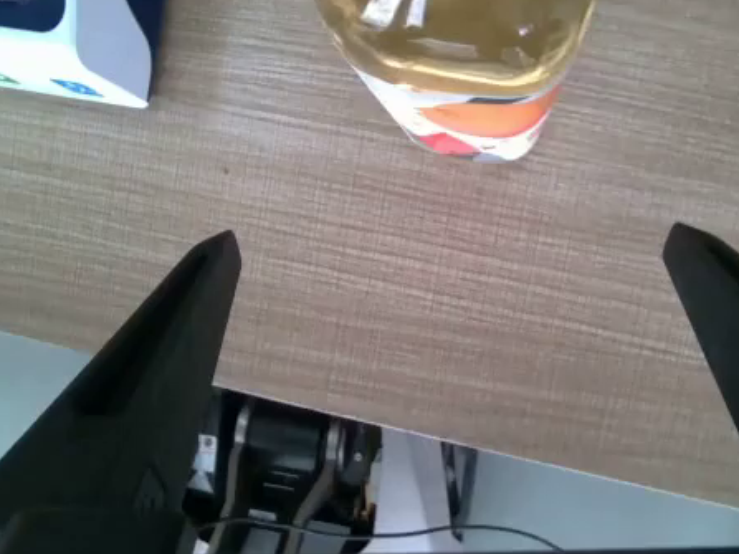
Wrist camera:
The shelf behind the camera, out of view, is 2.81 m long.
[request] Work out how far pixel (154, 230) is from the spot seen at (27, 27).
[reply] 4.0 inches
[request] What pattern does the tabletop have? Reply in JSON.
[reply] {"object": "tabletop", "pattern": "fine streaky wood-like grain"}
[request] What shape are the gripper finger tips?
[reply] The gripper fingers taper towards narrow, rounded tips.
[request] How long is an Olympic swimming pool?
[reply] An Olympic swimming pool is 50 metres long.
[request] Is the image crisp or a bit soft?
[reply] The image is a bit soft, with little fine detail.
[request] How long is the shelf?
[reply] 2.81 m
